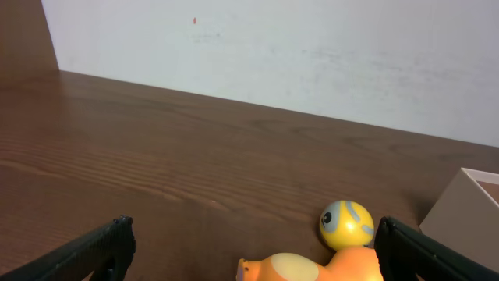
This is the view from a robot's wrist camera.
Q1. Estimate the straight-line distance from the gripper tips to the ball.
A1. 20.3 cm

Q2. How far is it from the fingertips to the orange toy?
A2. 16.4 cm

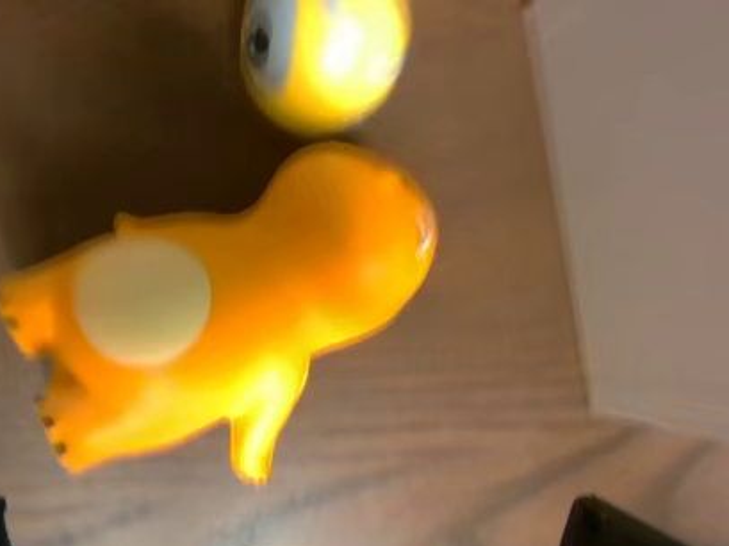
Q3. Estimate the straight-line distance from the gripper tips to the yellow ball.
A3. 14.5 cm

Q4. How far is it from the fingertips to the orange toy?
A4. 7.7 cm

